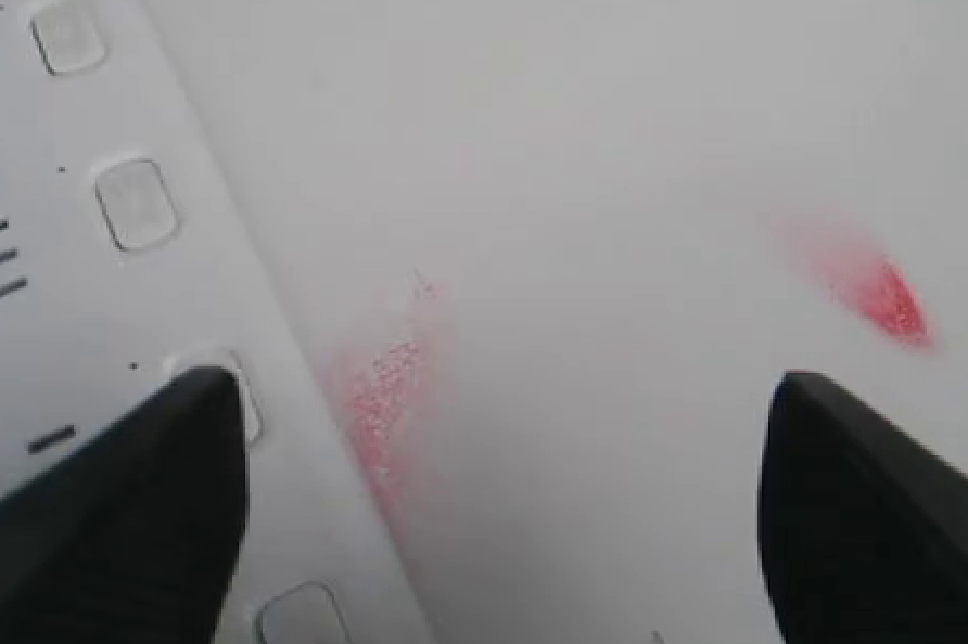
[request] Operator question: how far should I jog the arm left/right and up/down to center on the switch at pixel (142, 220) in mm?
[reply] I'd say 64 millimeters to the left and 3 millimeters up.
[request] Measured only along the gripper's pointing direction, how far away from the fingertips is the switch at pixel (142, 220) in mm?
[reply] 82 millimeters in the pointing direction.
